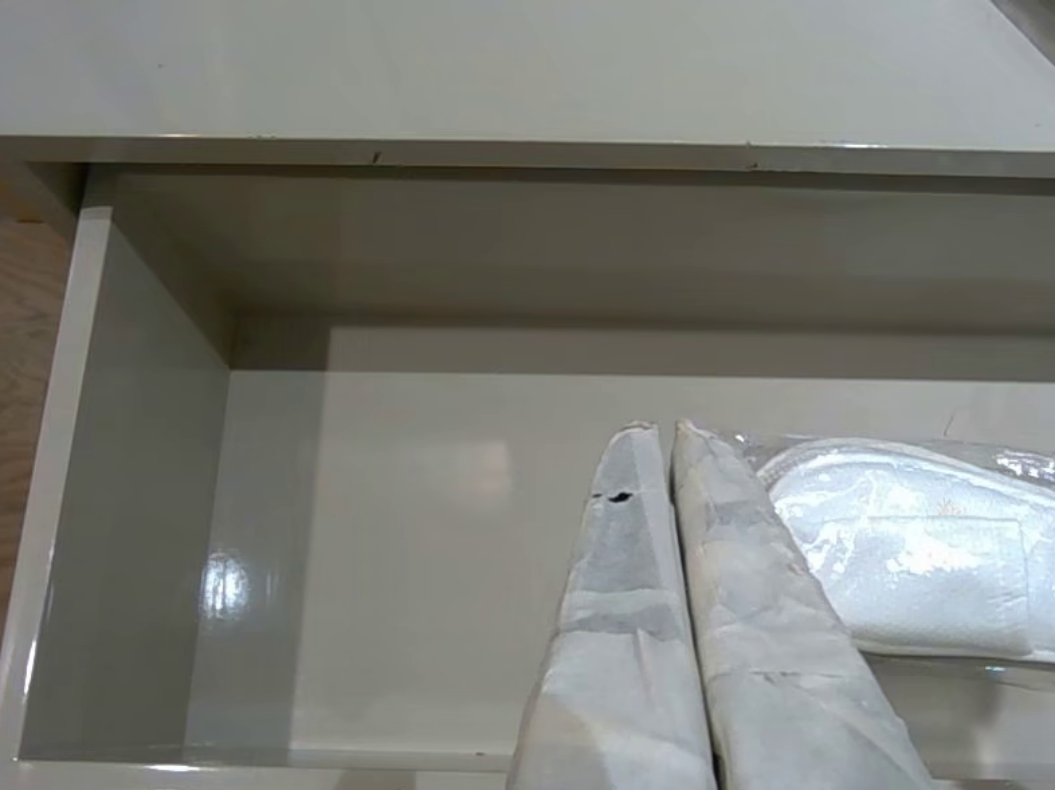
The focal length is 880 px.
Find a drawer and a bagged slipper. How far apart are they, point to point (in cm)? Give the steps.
Drawer: pixel (373, 565), depth ≈ 53.0 cm
Bagged slipper: pixel (989, 558), depth ≈ 49.2 cm
Difference in the image plane ≈ 35.7 cm
Depth difference = 53.0 − 49.2 = 3.8 cm
Straight-line distance = √(difference in the image plane² + depth difference²) = √(35.7² + 3.8²) = 35.9 cm
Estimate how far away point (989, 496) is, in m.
0.505
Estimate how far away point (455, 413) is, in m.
0.556
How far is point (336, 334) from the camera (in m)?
0.566
